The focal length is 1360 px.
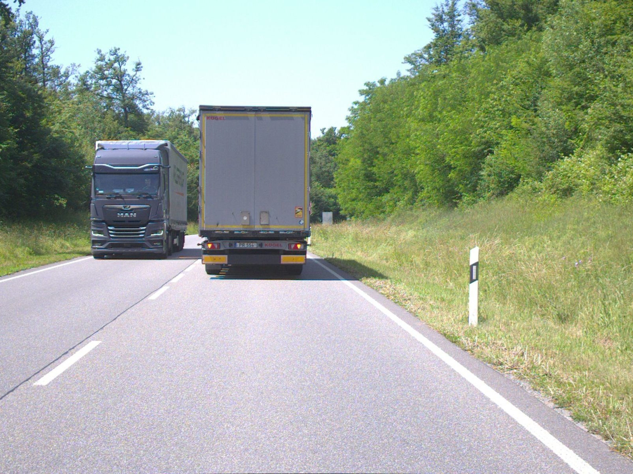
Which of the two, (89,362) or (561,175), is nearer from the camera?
(89,362)

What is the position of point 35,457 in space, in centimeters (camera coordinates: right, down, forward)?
(-177, 138, 851)

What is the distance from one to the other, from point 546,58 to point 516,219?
11.9m

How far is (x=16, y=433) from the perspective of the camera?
368 inches

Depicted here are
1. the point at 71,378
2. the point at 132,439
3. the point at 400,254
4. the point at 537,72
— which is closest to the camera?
the point at 132,439

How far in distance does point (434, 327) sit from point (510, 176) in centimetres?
3662

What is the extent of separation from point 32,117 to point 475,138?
26.8m

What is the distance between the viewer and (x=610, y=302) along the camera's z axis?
17.0 meters

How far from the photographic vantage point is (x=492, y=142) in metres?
58.2

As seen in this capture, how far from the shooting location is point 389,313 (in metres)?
20.9

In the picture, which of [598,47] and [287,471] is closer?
[287,471]

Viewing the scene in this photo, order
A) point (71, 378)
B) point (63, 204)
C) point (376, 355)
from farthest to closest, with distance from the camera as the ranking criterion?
point (63, 204)
point (376, 355)
point (71, 378)

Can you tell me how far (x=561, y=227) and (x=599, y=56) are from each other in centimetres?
1121

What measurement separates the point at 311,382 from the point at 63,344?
4443 mm

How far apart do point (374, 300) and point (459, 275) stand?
19.7ft

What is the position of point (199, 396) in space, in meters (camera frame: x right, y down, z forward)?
(-0.97, 1.32, 11.23)

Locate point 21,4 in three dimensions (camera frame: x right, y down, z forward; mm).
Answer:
(-16054, -12580, 73644)

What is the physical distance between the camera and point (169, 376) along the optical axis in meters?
12.6

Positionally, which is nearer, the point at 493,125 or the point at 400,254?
the point at 400,254

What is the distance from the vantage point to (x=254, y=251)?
103 ft

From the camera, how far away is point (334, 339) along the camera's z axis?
1644 cm

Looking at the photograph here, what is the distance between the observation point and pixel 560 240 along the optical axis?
33.7 metres

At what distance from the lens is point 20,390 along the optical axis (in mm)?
11555
